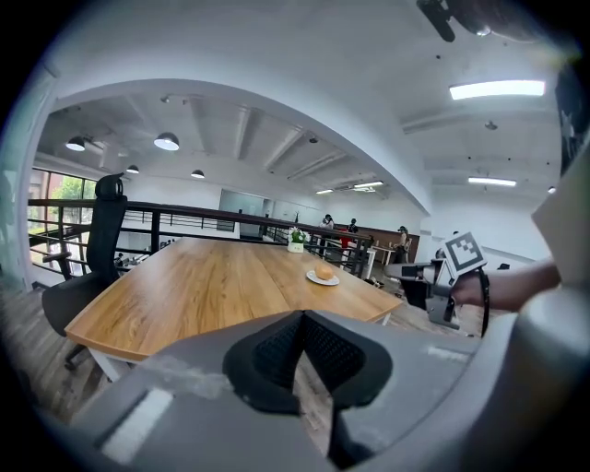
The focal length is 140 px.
Input: Need depth of the point at (272, 168) from the camera. Give it in m. Number only.
Output: 5.93
Input: Distance from camera to the point at (299, 136): does it exceed 6 metres? Answer yes or no.
Output: no
Input: Tell me the distance between the camera and the point at (341, 152). Give it in m. Number only.
Output: 3.54
Input: The point at (400, 127) — depth in m? Number only.
Output: 1.99
